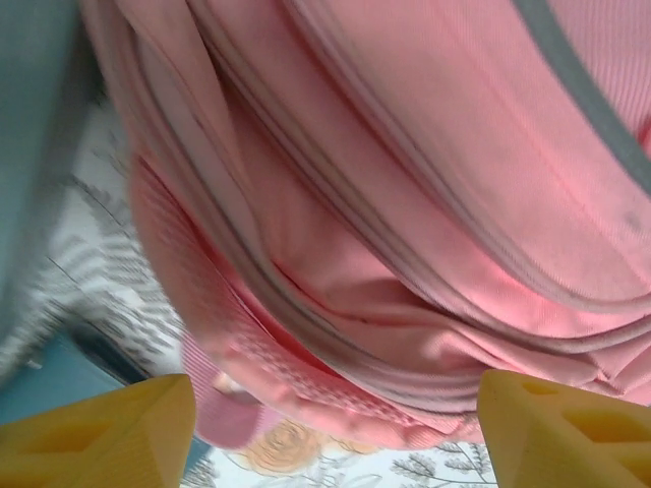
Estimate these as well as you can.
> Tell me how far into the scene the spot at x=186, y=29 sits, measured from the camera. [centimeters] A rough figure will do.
approximately 10 cm
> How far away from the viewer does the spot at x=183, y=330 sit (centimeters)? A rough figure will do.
approximately 17 cm
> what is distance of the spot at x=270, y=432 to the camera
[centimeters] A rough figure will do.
approximately 18 cm
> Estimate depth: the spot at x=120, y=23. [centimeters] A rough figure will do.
approximately 11 cm
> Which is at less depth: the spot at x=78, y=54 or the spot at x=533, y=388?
the spot at x=533, y=388
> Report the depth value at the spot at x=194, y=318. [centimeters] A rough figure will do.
approximately 11 cm
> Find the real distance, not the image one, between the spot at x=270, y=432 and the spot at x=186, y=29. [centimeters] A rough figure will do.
approximately 17 cm
